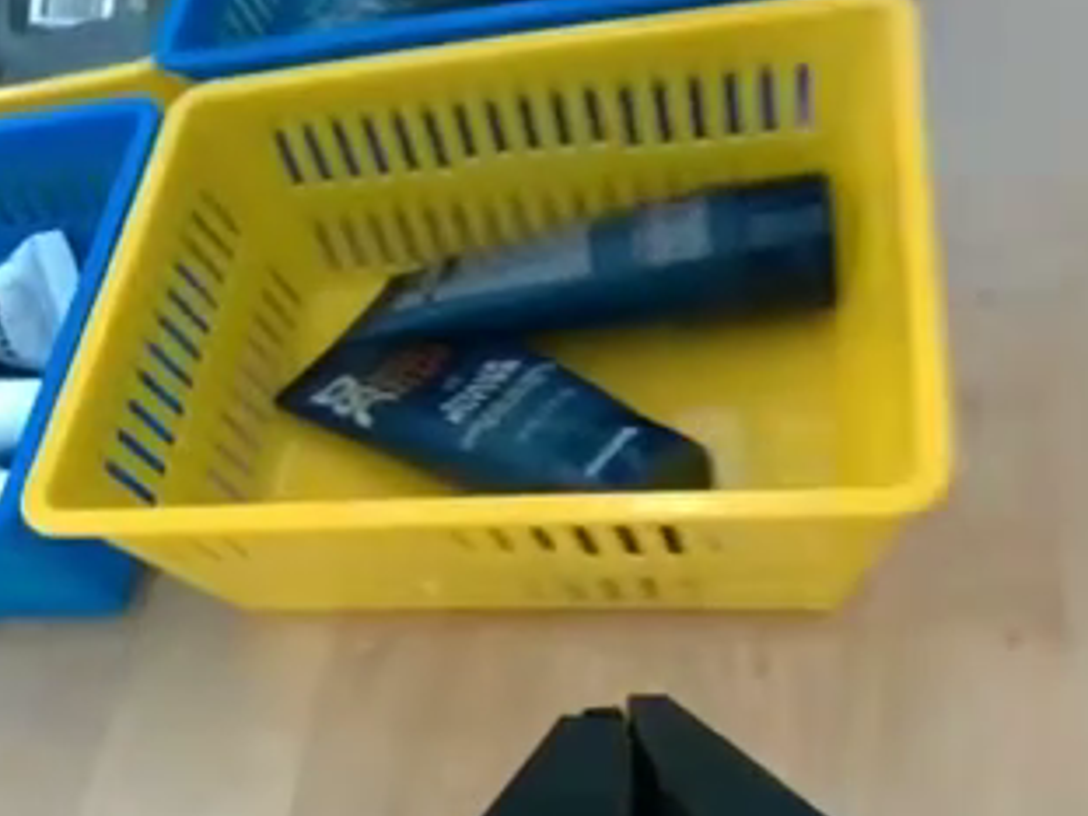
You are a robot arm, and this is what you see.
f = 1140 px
How long is the dark blue packet at [722, 250] at its longest point in mm?
=> 97 millimetres
How wide does the dark blue packet at [722, 250] measure in mm?
=> 22 millimetres
camera to the dark blue packet at [722, 250] distance pls
(in mm)
=> 227 millimetres
